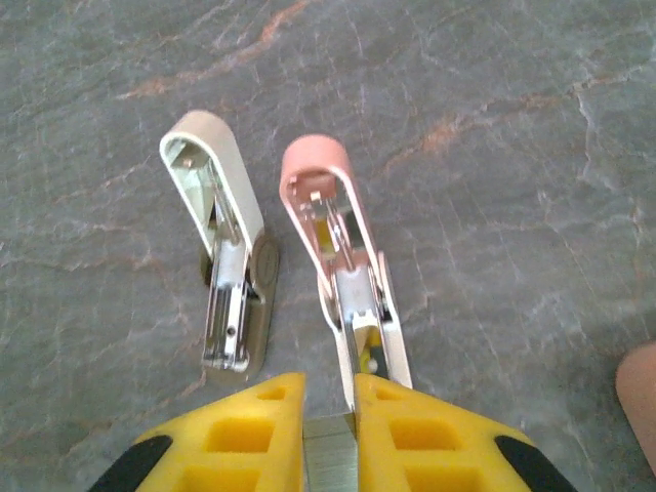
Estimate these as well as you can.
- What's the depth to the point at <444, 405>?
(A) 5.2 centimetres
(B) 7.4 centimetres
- B
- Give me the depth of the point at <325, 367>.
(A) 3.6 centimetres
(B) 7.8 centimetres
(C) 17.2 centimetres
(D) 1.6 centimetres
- C
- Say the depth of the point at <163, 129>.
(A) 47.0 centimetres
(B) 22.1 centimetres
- B
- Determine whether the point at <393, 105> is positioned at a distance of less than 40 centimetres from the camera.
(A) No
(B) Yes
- B
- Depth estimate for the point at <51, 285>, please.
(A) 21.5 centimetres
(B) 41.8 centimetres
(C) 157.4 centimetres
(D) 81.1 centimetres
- A
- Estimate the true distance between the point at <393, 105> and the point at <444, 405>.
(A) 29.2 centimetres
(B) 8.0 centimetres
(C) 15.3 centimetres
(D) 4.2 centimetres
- C
